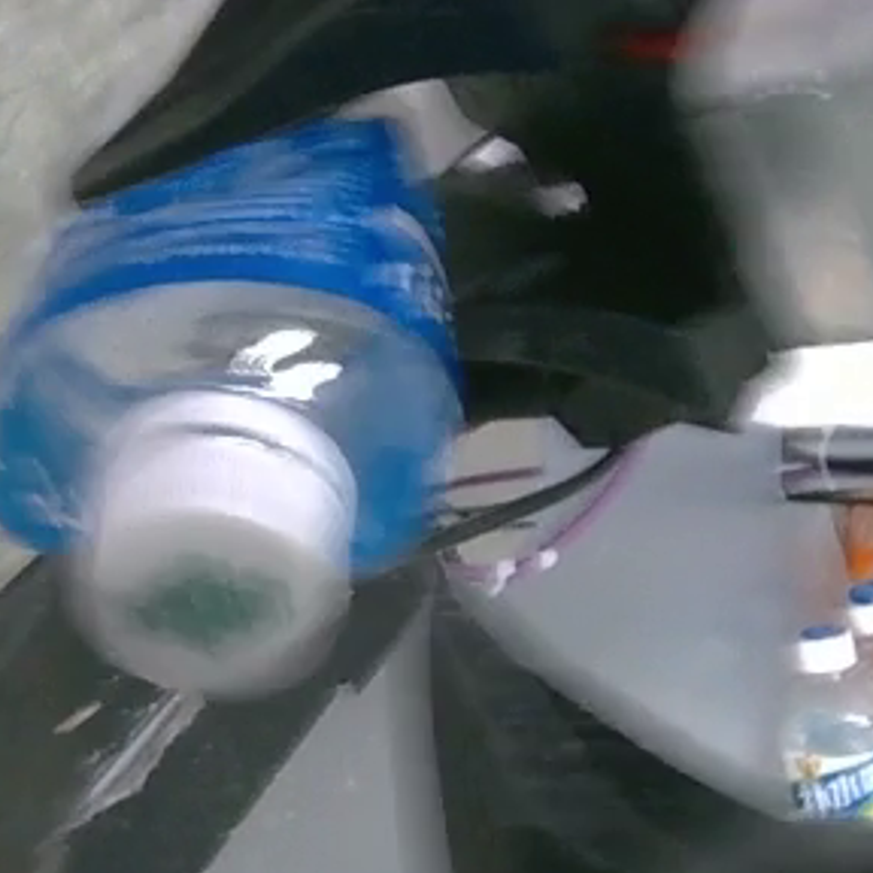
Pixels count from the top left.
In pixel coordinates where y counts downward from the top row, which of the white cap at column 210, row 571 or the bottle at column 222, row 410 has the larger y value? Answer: The white cap.
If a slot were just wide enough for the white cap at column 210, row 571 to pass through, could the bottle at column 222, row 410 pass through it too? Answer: No.
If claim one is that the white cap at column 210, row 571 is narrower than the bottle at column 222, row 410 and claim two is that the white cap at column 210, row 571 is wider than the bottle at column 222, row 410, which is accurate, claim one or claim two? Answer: Claim one.
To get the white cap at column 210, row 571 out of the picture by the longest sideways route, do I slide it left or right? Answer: Right.
